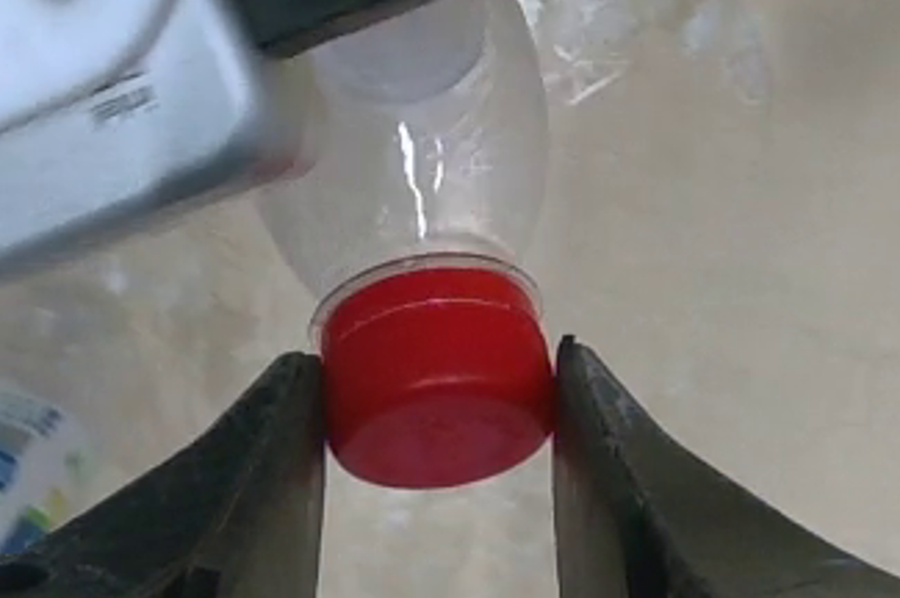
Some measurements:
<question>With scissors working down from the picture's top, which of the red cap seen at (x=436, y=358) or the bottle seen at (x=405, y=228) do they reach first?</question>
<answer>the bottle</answer>
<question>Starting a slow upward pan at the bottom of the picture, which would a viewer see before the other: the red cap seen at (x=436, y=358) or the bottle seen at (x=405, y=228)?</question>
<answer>the red cap</answer>
